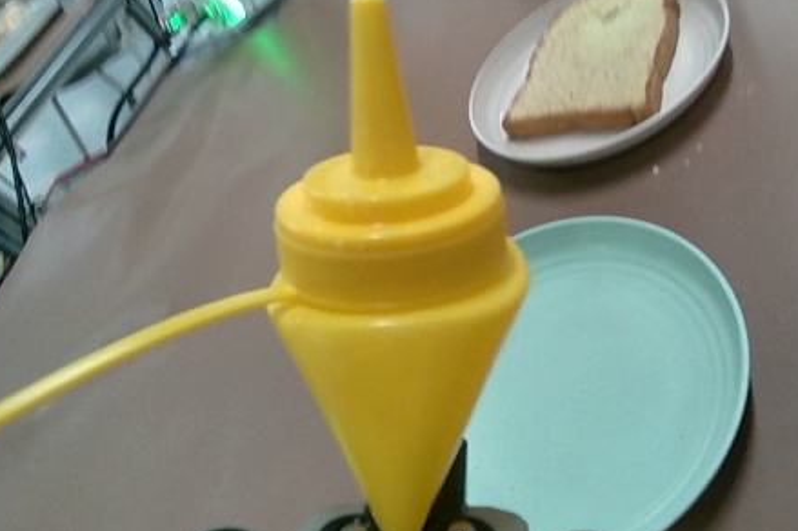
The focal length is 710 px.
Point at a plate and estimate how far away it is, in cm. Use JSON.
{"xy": [702, 35], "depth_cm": 48.9}
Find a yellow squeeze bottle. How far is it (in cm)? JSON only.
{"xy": [400, 284], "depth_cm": 10.4}
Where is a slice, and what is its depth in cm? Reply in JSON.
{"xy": [602, 59], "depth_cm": 50.8}
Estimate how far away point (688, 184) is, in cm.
42.3
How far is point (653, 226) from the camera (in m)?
0.378
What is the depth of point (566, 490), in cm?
32.9
